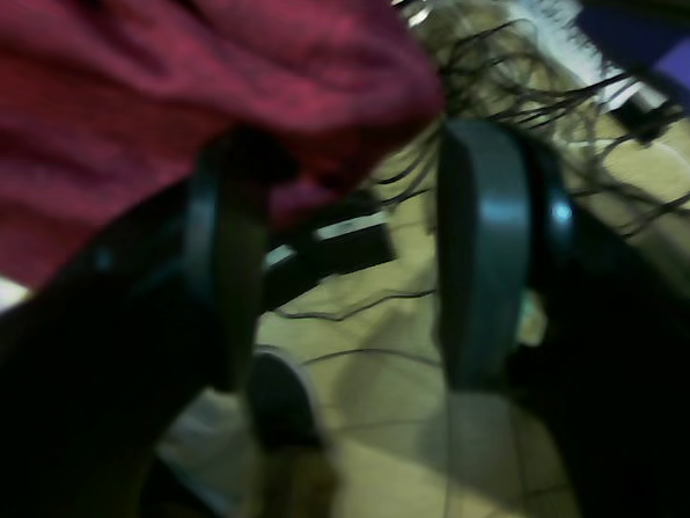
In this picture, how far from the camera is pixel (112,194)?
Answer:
Approximately 11cm.
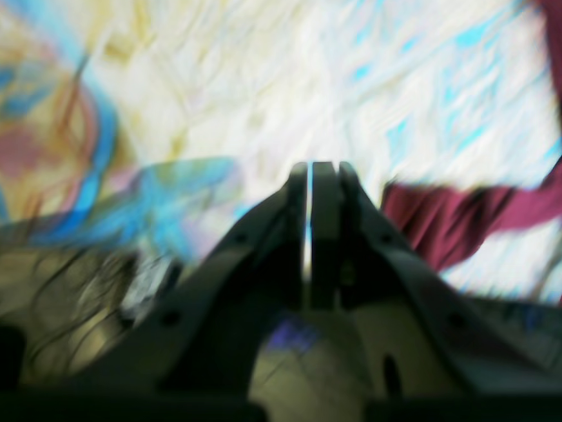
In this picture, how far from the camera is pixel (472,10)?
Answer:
Approximately 21cm.
